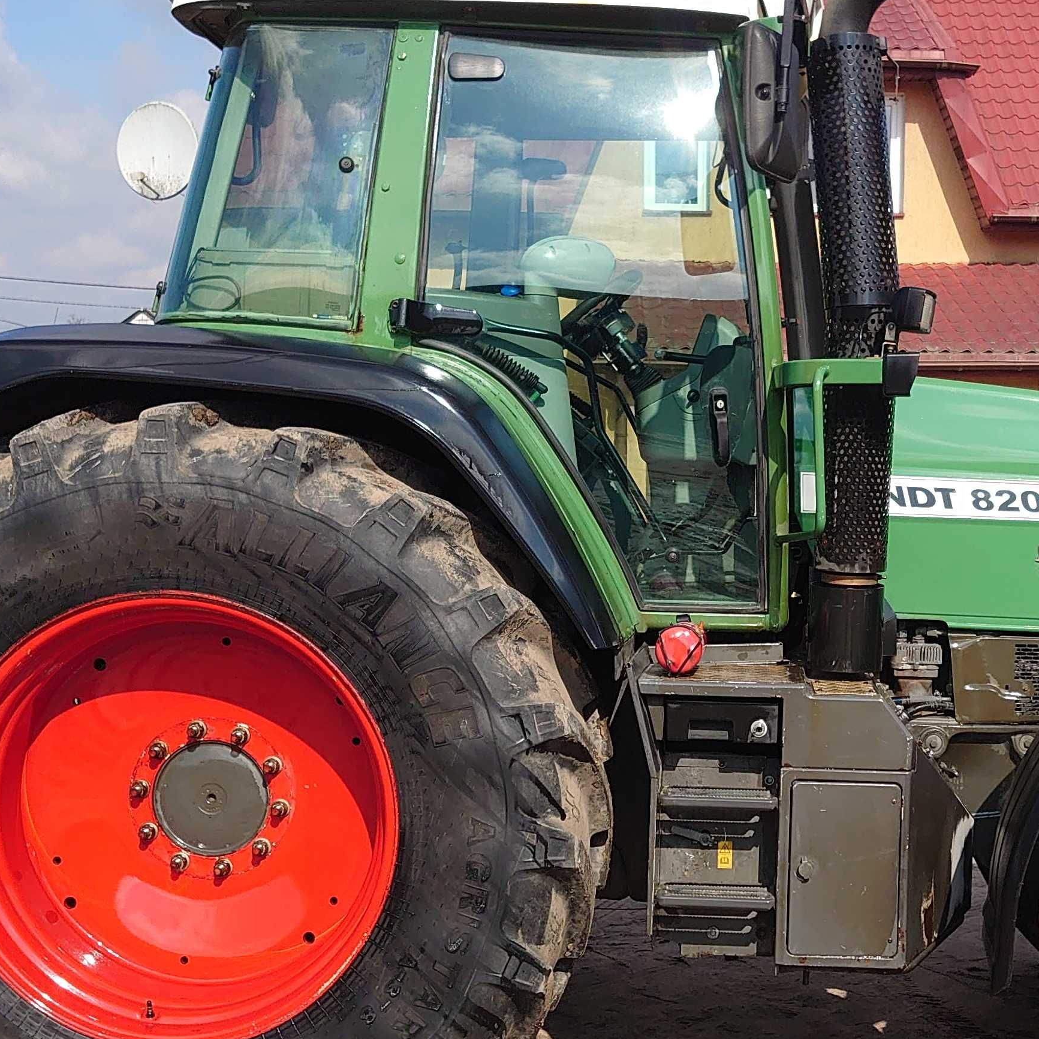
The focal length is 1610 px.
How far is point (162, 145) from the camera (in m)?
4.109
